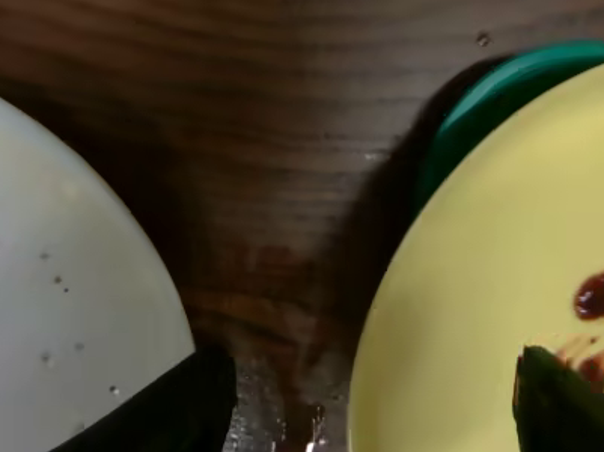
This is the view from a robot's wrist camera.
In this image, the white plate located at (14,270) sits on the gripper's left.
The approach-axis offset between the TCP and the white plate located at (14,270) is 0.05 m.
